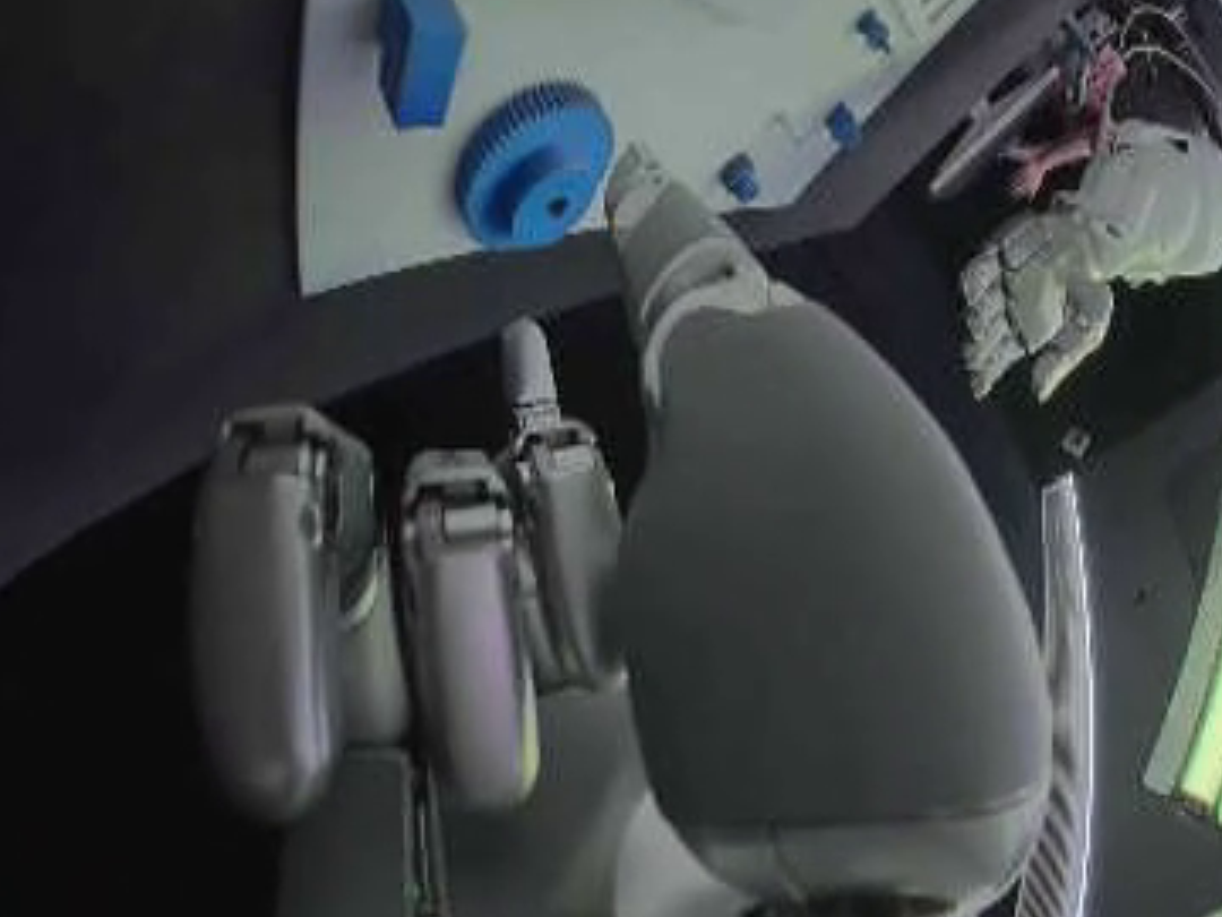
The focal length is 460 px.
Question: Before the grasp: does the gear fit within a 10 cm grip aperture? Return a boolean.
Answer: true

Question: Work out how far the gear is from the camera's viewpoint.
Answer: approx. 13.9 cm

